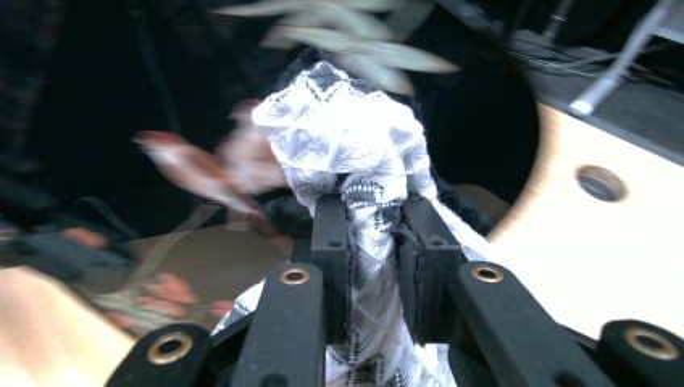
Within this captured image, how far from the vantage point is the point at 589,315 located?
257 millimetres

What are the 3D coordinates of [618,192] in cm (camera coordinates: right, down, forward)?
(26.9, -0.1, 33.8)

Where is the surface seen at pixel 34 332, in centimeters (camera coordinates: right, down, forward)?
(-20.4, 9.3, 23.2)

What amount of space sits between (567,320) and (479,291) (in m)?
0.25

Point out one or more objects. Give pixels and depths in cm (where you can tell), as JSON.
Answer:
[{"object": "cloth", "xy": [339, 121], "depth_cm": 8.3}, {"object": "dark tray", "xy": [97, 121]}]

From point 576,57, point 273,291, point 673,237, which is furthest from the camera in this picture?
point 576,57

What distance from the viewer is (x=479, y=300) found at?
0.199 ft

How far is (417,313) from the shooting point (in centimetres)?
7.7

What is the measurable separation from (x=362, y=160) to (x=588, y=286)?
10.94 inches

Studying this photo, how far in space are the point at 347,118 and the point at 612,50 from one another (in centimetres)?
227.5

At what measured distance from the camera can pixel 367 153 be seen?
0.08 meters

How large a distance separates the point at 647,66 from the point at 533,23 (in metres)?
0.59

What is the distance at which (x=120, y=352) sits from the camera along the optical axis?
22.7cm

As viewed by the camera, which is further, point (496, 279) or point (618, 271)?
point (618, 271)

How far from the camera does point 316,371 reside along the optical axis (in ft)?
0.16

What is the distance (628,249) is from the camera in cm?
29.6

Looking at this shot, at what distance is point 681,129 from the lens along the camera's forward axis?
58.03 inches

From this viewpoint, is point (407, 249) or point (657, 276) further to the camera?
point (657, 276)
